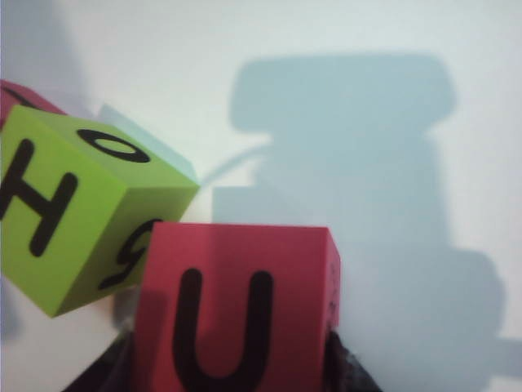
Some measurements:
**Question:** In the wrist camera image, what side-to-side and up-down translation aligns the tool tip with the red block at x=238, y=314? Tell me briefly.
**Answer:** About 0.1 inches right and 0.4 inches up.

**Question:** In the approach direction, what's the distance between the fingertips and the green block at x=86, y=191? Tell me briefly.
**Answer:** Roughly 1.4 inches ahead of the tips.

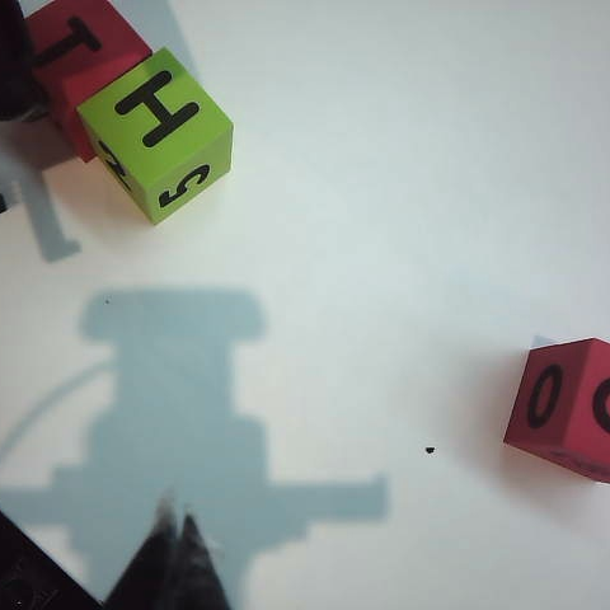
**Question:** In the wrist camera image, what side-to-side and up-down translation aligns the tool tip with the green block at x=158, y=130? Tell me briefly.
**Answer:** About 1.1 inches left and 0.5 inches up.

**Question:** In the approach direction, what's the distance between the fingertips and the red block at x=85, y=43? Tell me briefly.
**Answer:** Roughly 9.0 inches ahead of the tips.

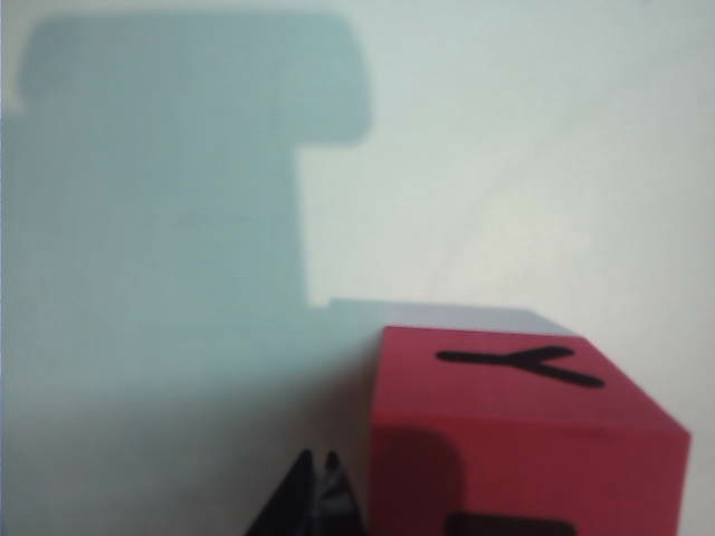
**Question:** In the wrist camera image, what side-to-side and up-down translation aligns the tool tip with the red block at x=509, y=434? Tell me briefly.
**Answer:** About 1.3 inches right and 0.6 inches up.

